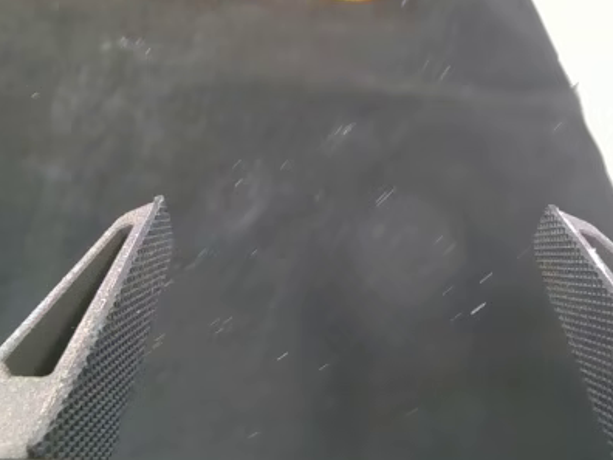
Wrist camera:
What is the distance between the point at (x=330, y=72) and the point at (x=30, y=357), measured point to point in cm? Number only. 30.0
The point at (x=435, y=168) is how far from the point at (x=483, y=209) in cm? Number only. 4.0
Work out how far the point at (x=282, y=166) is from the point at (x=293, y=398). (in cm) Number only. 13.5
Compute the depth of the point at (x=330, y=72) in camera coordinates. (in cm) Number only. 35.0
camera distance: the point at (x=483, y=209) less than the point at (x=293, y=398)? No
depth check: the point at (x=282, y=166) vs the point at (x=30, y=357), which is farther point at (x=282, y=166)
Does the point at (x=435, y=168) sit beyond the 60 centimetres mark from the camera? No
